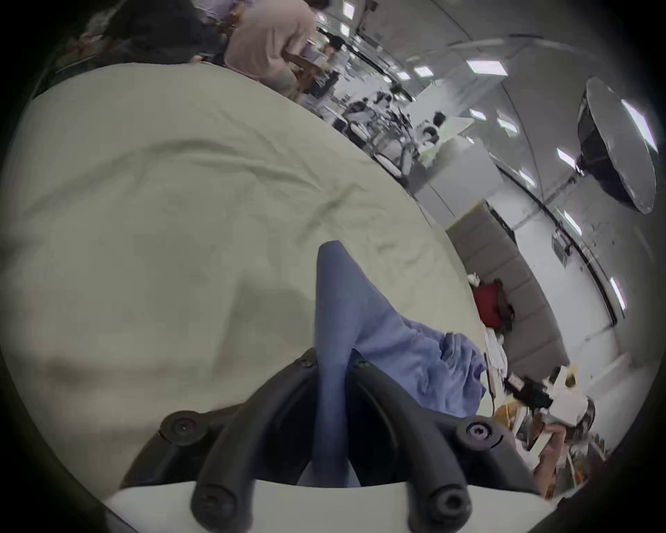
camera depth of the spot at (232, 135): 21.8 cm
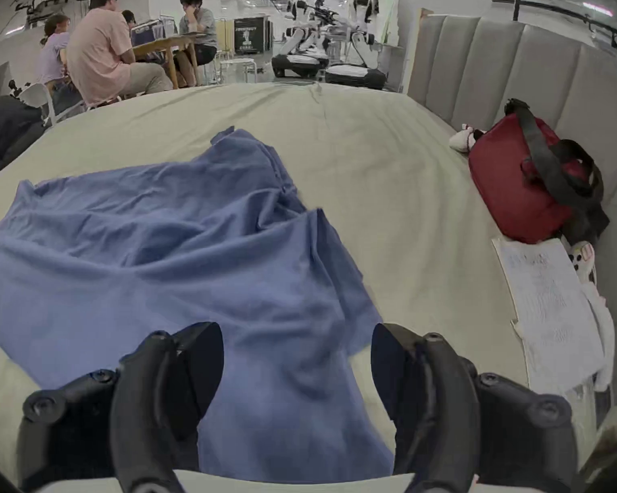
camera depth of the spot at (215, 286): 17.1 cm
